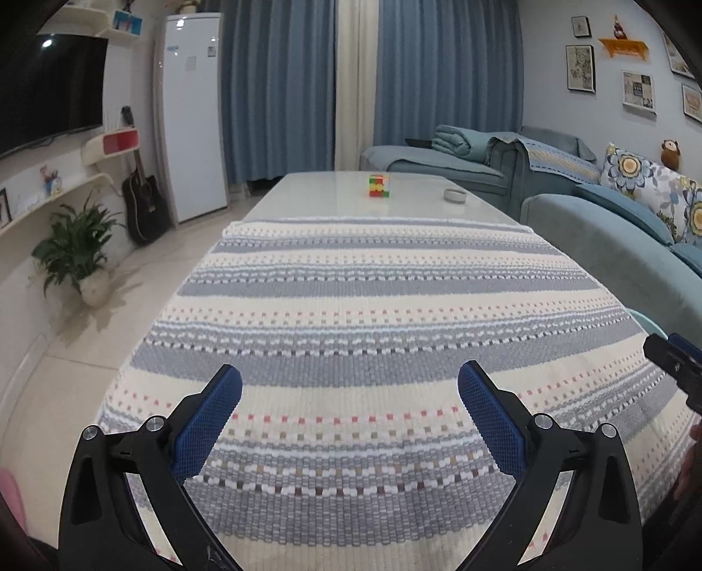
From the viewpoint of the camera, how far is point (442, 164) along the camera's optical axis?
1231 mm

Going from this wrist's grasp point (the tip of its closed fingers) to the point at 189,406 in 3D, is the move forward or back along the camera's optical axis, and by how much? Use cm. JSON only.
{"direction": "back", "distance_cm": 5.8}

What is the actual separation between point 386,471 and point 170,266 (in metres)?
1.516

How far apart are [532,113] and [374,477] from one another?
2.962m

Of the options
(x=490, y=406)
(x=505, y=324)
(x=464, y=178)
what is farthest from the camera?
(x=464, y=178)

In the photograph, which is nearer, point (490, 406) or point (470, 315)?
point (490, 406)

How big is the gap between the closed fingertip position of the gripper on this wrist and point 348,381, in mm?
89

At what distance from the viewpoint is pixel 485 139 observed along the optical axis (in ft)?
4.382

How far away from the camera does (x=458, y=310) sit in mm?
290

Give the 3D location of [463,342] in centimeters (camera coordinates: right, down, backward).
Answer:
(11.0, 5.1, -24.7)

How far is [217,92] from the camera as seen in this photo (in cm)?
139.7

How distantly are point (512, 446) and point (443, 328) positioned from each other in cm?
20.9

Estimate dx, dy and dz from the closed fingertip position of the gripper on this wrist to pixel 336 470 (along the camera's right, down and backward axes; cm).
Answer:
(-0.9, 8.1, -1.5)

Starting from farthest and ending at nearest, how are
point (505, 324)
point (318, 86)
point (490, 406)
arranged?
point (318, 86) > point (505, 324) > point (490, 406)

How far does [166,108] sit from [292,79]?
107.6cm

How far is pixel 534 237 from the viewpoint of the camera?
51.9cm

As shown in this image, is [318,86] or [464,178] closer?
[464,178]

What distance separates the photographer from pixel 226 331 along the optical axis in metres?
0.253

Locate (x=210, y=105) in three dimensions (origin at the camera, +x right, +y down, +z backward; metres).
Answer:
(-1.026, -1.346, -1.414)

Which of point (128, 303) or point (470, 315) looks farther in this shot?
point (128, 303)

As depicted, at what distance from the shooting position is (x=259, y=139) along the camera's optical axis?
2.005 m

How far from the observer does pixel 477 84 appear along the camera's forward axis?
1738 mm

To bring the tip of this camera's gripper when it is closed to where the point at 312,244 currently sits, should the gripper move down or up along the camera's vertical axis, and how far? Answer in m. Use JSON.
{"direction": "up", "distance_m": 0.109}

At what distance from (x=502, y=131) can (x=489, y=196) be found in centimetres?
143.1

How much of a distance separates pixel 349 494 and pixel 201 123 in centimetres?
215.7

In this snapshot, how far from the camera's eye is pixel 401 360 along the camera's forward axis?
230mm

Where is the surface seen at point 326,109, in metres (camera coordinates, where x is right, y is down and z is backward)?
(-0.211, -1.535, -1.906)
